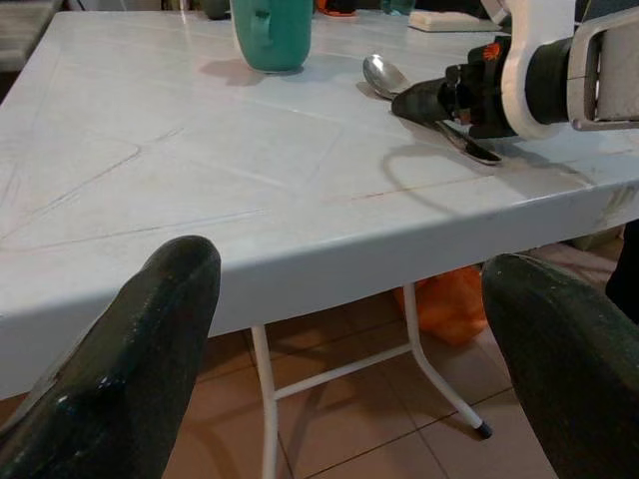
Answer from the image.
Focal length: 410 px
* **closer: pixel column 182, row 403 or pixel column 297, row 234:** pixel column 182, row 403
* **line length pixel column 236, row 167 to pixel column 297, row 234:** 8 cm
* **distance camera to pixel column 236, row 167:** 24 cm
* **camera range to pixel column 443, row 263:** 22 cm
* **sensor-to-pixel column 148, row 365 distance:** 6 cm
